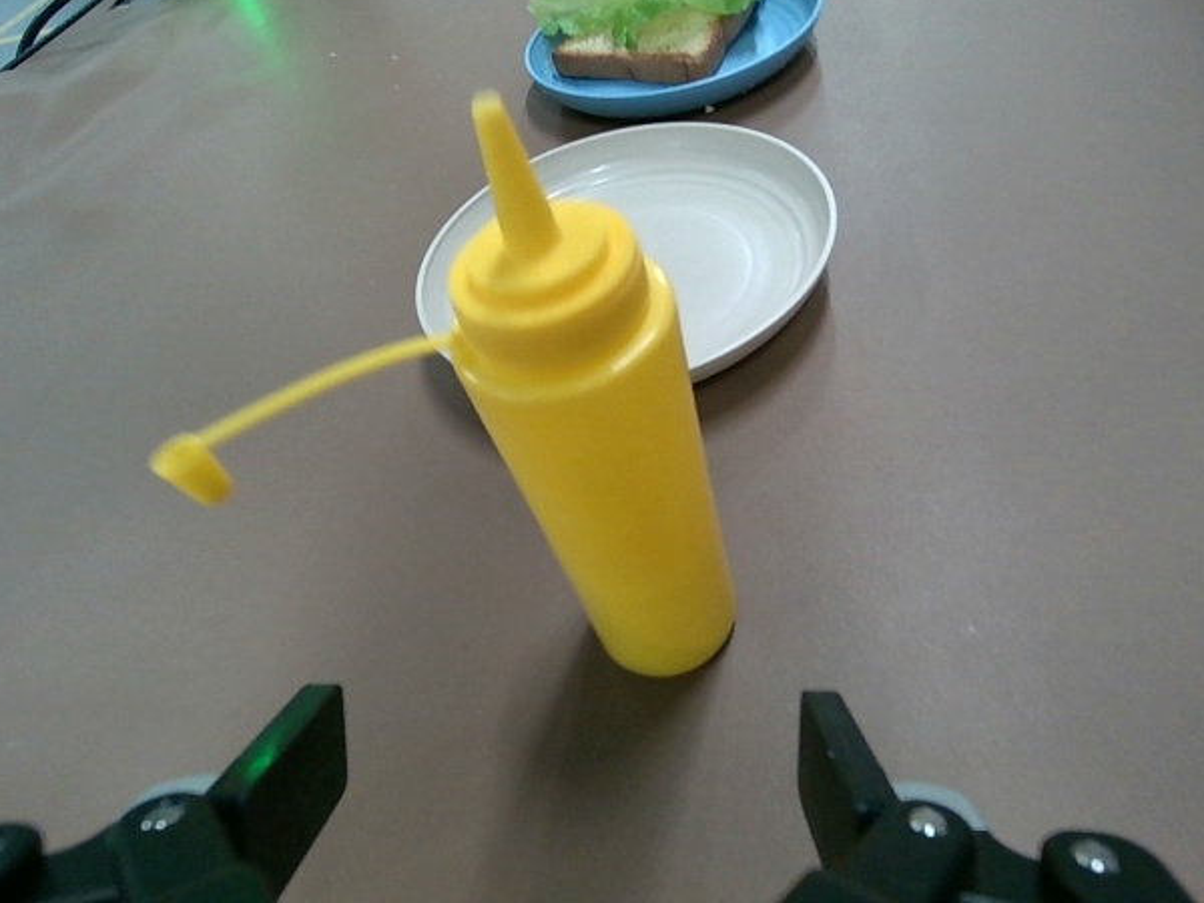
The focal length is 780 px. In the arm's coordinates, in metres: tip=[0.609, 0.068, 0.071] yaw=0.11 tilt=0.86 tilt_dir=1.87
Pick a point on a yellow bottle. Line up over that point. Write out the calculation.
Yellow bottle: at (596, 462)
Going straight down, the gripper lands at: (650, 806)
Gap right in the picture ≈ 0.012 m (measured in the arm's xy plane; from this camera angle, the point appears left of the landing spot)
Gap up in the picture ≈ 0.037 m
Picture right, in the arm's axes = (cos(yaw), sin(yaw)) = (cos(0.11), sin(0.11)) = (0.994, 0.110)
Picture up, in the arm's axes = (-sin(yaw), cos(yaw)) = (-0.110, 0.994)
Move = gap right * picture right + gap up * picture up = 0.012 * (0.994, 0.110) + 0.037 * (-0.110, 0.994) = (0.008, 0.038) m
Goal = tip + move = (0.609, 0.068) + (0.008, 0.038) = (0.617, 0.106) m
Distance to move = sqrt(0.008^2 + 0.038^2) = 0.039 m
Lined up before moving (within 0.02 m)? 0.039 >= 0.02, so no
